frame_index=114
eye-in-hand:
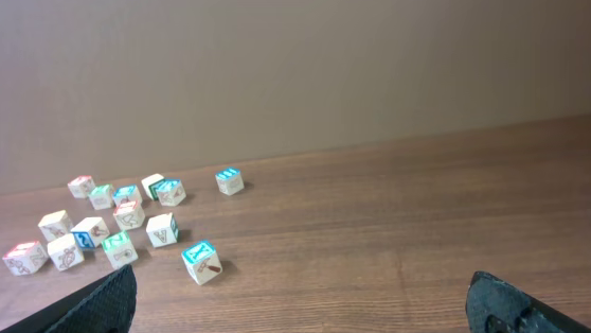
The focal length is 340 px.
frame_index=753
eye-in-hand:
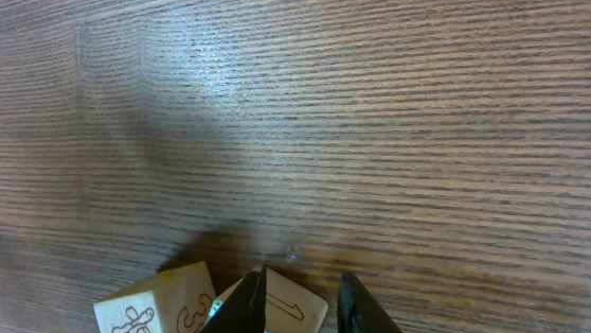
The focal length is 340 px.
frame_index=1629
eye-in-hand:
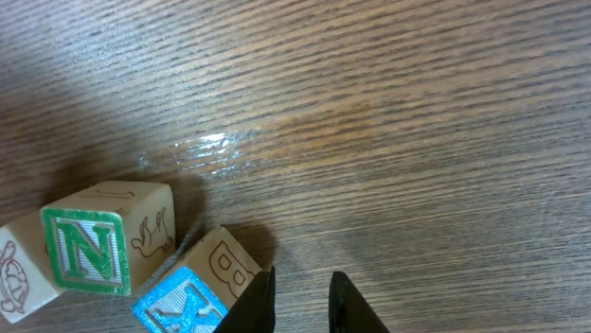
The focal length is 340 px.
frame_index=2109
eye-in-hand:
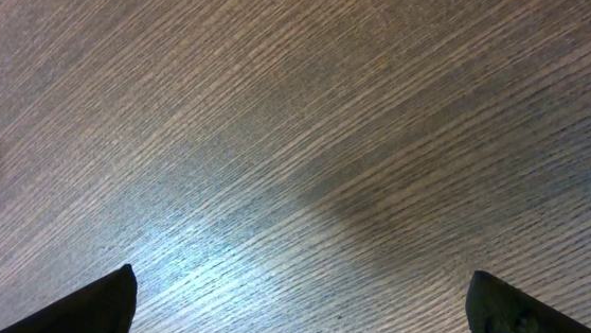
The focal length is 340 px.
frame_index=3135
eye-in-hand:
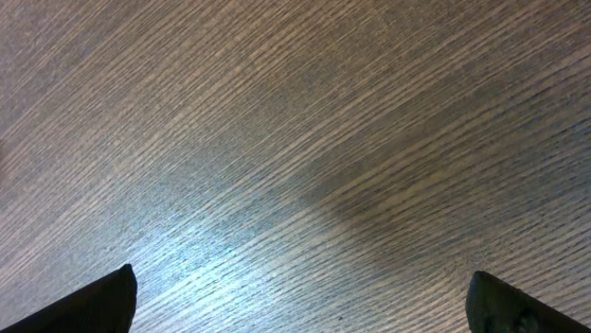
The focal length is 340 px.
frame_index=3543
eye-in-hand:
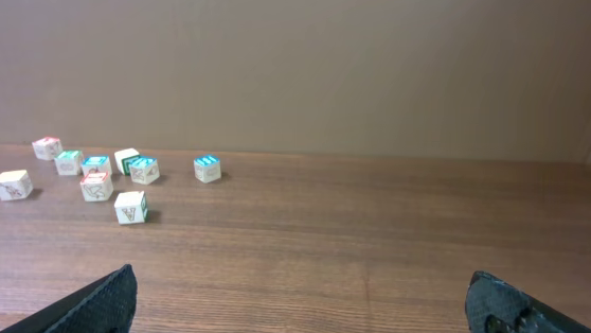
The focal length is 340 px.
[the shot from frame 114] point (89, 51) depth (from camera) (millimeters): 578
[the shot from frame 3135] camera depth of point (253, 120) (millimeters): 157
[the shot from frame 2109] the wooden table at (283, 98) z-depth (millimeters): 148
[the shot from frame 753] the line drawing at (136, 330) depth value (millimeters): 115
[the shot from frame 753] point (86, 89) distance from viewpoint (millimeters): 155
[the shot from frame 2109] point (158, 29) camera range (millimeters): 168
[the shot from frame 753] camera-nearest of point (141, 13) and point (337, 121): point (337, 121)
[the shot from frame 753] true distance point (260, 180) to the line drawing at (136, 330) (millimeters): 64
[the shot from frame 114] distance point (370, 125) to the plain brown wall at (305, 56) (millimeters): 166
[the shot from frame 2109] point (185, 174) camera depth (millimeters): 165
